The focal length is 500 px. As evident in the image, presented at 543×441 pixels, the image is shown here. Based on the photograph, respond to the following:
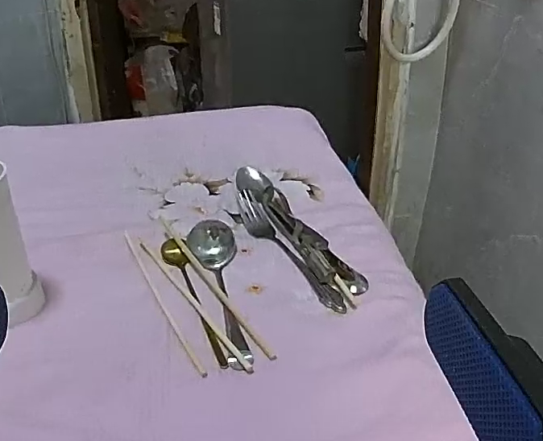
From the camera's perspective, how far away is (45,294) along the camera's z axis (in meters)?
0.400

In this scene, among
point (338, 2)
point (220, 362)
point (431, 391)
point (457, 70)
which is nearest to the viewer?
point (431, 391)

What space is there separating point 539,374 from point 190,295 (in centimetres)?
34.8

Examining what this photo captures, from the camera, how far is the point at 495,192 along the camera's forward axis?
0.953 m

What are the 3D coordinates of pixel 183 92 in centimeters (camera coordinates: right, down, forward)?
(-35.6, -51.6, 194.0)

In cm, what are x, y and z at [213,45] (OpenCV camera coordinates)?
(-17.8, -55.3, 149.5)

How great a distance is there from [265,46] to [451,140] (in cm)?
59.1

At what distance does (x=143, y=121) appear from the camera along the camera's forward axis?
67.3 cm

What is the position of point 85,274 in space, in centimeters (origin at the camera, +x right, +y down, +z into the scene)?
(-16.5, 5.3, 42.5)

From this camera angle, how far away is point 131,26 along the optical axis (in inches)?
74.25

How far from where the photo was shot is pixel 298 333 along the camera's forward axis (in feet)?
1.228

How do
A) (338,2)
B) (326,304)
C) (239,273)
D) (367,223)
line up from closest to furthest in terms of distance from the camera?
1. (326,304)
2. (239,273)
3. (367,223)
4. (338,2)

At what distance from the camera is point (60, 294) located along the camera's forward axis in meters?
0.402

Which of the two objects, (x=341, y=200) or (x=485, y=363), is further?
(x=341, y=200)

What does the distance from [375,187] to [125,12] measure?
124.8cm

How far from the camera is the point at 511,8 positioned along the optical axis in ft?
2.571

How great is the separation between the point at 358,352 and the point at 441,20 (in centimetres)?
89.5

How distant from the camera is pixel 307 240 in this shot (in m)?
0.462

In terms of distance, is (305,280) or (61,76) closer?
(305,280)

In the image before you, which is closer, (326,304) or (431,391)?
(431,391)

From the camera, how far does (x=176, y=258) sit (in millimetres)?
435

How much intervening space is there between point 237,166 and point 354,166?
95.5cm

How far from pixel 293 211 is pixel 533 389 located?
0.444 m
